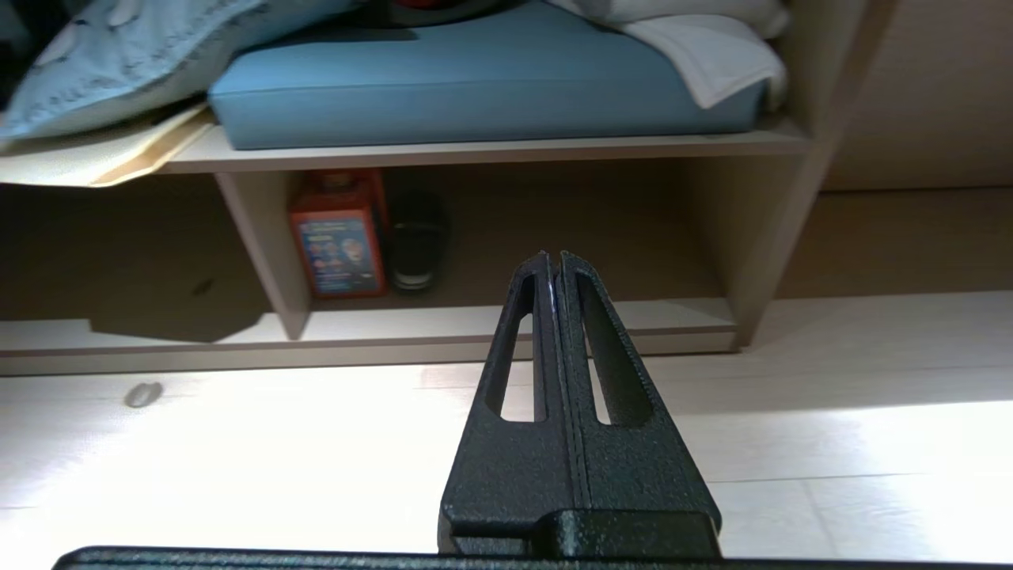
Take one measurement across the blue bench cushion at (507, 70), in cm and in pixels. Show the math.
True span ≈ 58.0 cm
Endpoints: (219, 80), (672, 65)
Span in the image = √((672 − 219)² + (80 − 65)²) = 453 px
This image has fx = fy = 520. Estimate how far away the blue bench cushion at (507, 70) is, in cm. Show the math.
Depth = focal length × true span ÷ span in the image = 520 × 58.0 ÷ 453 = 66.6 cm
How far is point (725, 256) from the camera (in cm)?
95.3
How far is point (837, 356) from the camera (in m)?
0.949
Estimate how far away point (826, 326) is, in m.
1.004
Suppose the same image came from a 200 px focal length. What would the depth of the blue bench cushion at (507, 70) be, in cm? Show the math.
Depth = focal length × true span ÷ span in the image = 200 × 58.0 ÷ 453 = 25.6 cm
